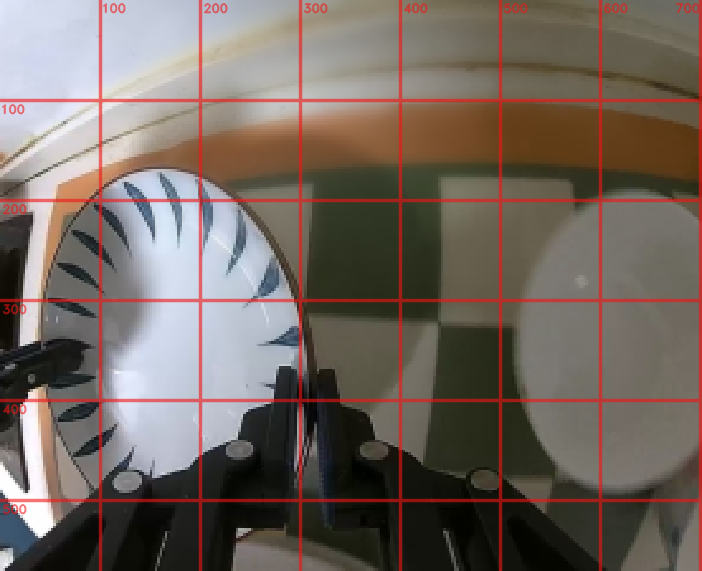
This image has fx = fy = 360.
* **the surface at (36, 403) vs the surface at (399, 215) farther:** The surface at (36, 403)
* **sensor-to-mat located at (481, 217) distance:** 17 centimetres
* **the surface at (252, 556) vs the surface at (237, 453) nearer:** The surface at (237, 453)
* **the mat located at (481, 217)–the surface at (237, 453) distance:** 15 centimetres
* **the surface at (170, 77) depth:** 20 centimetres
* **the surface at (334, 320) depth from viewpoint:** 19 centimetres
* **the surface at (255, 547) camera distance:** 18 centimetres
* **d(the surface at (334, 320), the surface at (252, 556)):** 17 centimetres
